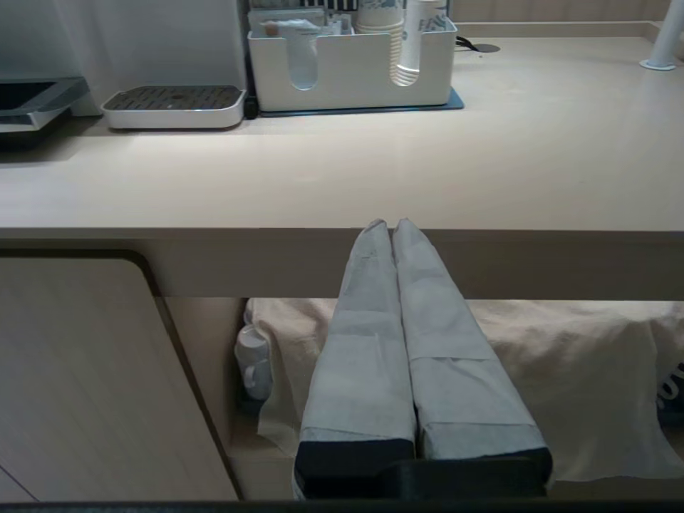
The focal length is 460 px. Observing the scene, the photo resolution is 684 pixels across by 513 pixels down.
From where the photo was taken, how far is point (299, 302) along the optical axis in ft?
2.601

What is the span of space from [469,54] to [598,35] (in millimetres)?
304

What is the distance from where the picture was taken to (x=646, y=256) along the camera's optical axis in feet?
1.502

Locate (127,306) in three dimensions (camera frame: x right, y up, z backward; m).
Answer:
(-0.243, -0.057, -0.531)

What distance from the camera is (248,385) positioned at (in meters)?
0.765

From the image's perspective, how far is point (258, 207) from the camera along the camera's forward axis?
1.605 ft

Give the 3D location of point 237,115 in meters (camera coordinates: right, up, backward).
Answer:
(-0.142, 0.192, -0.641)

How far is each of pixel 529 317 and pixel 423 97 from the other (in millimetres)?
394

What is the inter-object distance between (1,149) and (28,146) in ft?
0.106

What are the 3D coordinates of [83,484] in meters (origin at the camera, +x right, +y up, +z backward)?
(-0.476, -0.422, -0.856)

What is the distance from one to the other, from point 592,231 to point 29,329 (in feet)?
2.108

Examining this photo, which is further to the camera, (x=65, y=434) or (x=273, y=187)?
(x=65, y=434)

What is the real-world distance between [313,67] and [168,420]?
550 mm

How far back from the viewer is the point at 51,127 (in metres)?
0.653

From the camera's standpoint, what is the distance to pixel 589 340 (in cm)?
72.5

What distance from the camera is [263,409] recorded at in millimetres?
803

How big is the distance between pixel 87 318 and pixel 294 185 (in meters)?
0.289

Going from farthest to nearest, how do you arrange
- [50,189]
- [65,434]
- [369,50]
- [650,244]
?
1. [65,434]
2. [369,50]
3. [50,189]
4. [650,244]

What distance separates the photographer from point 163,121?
63.6cm

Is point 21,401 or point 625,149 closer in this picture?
point 625,149

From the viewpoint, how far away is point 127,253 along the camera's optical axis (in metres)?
0.489

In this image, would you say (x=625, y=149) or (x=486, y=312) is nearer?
(x=625, y=149)

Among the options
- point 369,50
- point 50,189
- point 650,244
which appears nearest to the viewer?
point 650,244
